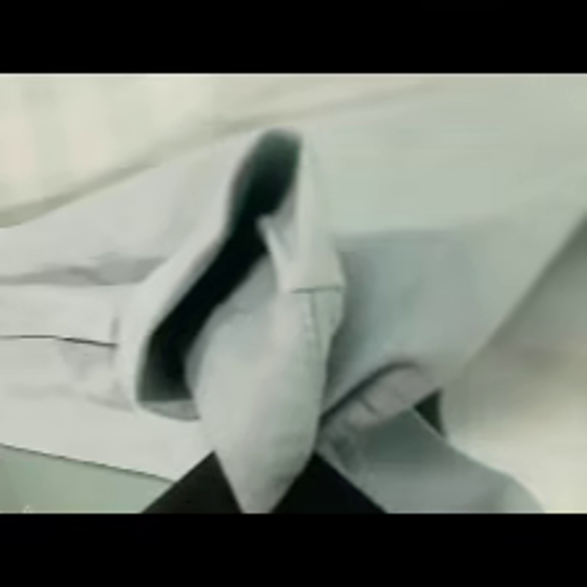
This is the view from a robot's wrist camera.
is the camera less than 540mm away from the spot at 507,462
Yes
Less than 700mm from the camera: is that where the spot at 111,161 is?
Yes
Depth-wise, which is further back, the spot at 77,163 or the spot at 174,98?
spot at 77,163
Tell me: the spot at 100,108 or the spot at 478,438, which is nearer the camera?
spot at 478,438
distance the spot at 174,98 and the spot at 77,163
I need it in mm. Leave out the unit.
91
